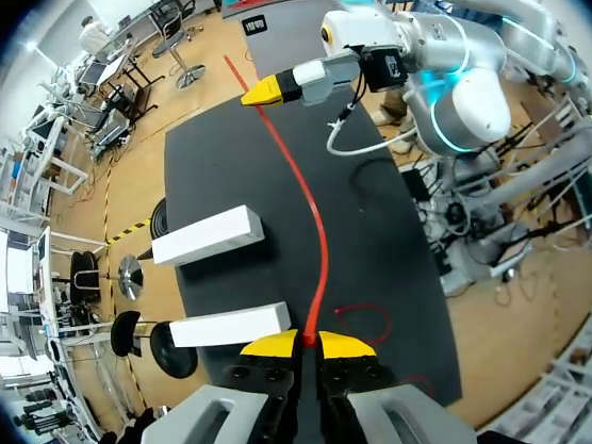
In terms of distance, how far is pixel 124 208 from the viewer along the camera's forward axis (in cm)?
164.9

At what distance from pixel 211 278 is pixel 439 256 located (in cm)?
113.3

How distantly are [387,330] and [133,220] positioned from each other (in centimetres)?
200.6

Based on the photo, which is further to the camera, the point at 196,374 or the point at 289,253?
the point at 196,374

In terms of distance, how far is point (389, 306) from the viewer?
488 millimetres

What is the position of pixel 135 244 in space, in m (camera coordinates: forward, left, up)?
(1.539, 1.350, -0.162)

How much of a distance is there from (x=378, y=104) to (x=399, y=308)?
158.0cm

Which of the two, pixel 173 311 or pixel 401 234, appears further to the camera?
pixel 173 311

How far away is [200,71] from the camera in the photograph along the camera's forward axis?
191.3cm

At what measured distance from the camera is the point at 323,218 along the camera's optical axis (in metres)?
0.56

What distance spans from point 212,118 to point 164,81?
2.35 meters

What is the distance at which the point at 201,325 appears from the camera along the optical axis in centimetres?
43.1

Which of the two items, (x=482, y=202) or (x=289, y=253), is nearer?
(x=289, y=253)

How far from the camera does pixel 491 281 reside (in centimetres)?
107.9

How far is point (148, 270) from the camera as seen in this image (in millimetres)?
1483

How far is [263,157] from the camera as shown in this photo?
0.62m

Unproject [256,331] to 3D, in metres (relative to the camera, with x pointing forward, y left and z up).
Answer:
(0.413, 0.084, -0.220)

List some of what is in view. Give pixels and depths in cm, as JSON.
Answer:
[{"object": "tabletop", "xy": [392, 249], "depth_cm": 51.9}]
